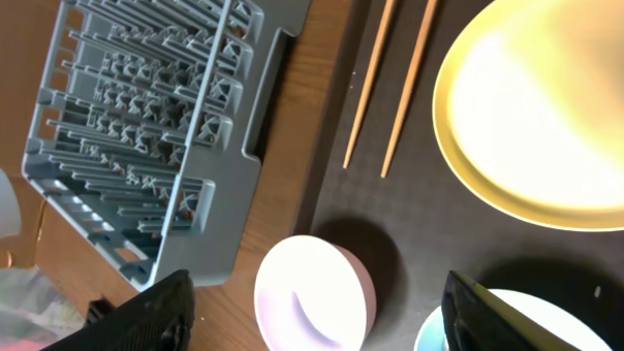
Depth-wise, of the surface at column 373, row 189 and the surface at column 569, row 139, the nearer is the surface at column 569, row 139.
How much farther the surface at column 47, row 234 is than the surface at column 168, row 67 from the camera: 23.9 centimetres.
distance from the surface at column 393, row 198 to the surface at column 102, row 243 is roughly 36.2 centimetres
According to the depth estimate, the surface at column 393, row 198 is 30.4 centimetres from the camera.
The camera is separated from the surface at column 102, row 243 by 42.0 centimetres.
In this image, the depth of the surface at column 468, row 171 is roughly 26.1 centimetres.
